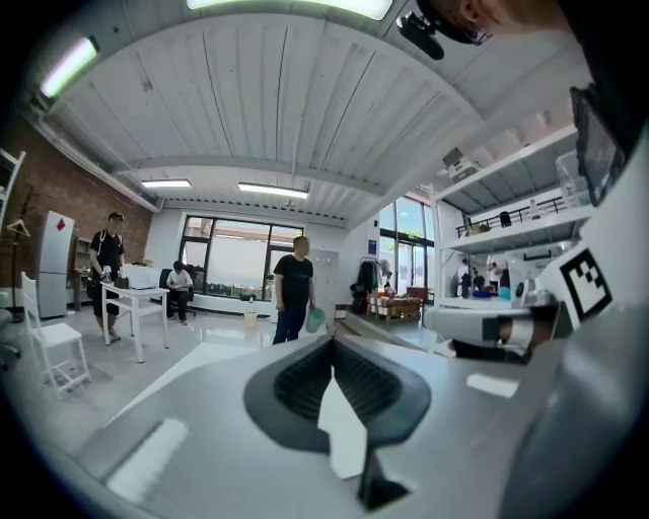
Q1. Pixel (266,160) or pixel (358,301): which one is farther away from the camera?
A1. Pixel (358,301).

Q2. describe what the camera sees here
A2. A fisheye view of a bright workshop-like room with a few people, white furniture, large windows, shelving on the right and a dark gripper part up close.

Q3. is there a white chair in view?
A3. Yes, on the left.

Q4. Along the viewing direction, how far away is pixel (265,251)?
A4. 3.96m.

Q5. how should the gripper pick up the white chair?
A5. Grip one of the thin bars of its backrest and lift slowly so it doesn't tip.

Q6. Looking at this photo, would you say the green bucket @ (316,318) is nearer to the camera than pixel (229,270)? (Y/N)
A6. Y.

